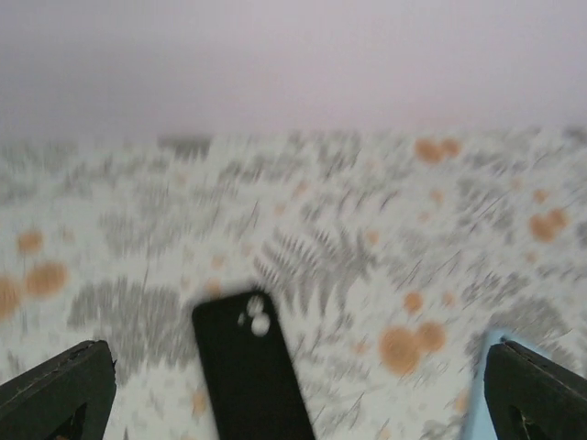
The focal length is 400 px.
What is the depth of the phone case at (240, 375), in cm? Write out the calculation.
Actual size ≈ 7.5 cm
Edge pixels: (206, 384), (291, 362)
Size in pixels = √((291 - 206)² + (384 - 362)²) = 88 px
Distance from the camera = focal length · actual size / size in pixels = 400 · 7.5 / 88 = 34.1 cm
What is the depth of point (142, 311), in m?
0.346
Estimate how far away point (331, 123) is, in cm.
47.3
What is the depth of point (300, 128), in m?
0.470
